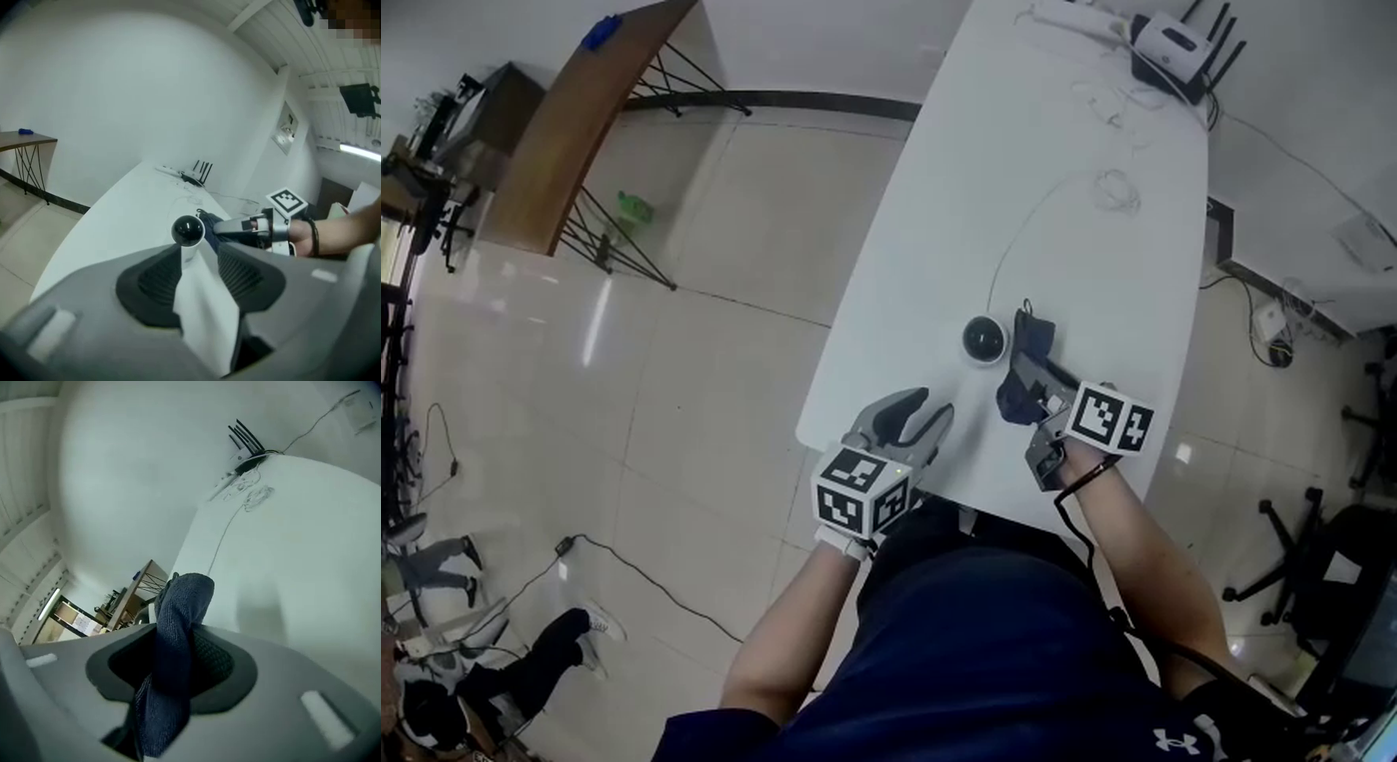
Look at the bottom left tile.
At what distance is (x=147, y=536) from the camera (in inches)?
46.90

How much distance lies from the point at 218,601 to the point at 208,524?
0.364 metres

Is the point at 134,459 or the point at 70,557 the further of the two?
the point at 70,557

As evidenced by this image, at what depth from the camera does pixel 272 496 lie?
9.15 inches

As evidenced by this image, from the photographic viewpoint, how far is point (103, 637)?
6.4 cm

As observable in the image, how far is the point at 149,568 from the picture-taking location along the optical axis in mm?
1553

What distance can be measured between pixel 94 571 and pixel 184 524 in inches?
94.69

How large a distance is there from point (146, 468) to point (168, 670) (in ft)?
3.585

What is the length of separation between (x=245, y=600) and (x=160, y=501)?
39.83 inches

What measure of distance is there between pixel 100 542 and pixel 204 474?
159.9cm

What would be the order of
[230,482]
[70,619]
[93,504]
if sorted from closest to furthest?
[230,482] → [93,504] → [70,619]

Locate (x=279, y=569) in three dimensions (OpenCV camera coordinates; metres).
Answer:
(0.122, -0.001, 0.144)

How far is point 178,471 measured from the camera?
2.264 feet

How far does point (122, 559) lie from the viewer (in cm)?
159.3

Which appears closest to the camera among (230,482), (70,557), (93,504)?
(230,482)

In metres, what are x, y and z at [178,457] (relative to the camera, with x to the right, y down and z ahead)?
(-0.058, -0.777, 0.610)

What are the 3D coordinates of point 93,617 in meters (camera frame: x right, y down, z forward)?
(-3.377, 1.678, 3.265)

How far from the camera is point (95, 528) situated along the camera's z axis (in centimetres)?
120.4

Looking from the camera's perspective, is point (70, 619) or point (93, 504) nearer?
point (93, 504)

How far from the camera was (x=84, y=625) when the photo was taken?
309.3 centimetres

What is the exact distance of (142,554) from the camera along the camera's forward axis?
1.435 metres

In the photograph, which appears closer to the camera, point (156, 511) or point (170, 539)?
point (156, 511)

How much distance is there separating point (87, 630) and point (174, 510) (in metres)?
4.931
